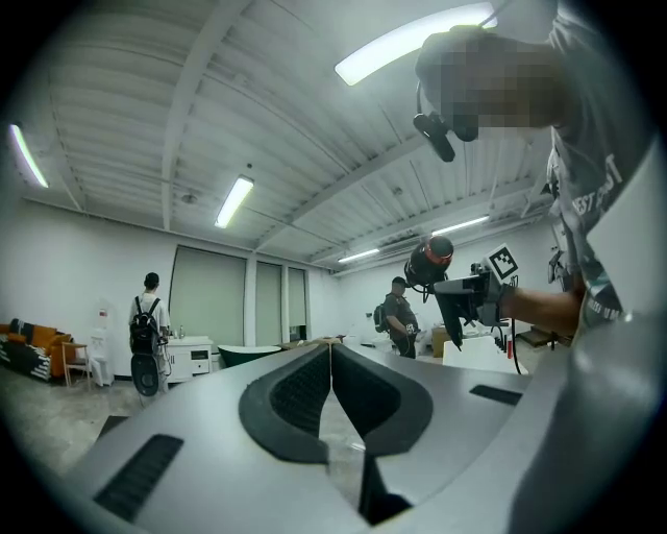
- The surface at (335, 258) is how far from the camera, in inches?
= 194.7
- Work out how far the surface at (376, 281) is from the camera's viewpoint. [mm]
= 4896
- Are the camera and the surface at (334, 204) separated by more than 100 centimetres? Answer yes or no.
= yes
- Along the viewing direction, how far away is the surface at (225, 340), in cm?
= 283.3
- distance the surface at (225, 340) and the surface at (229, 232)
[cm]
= 235.1
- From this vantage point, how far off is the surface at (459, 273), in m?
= 3.591
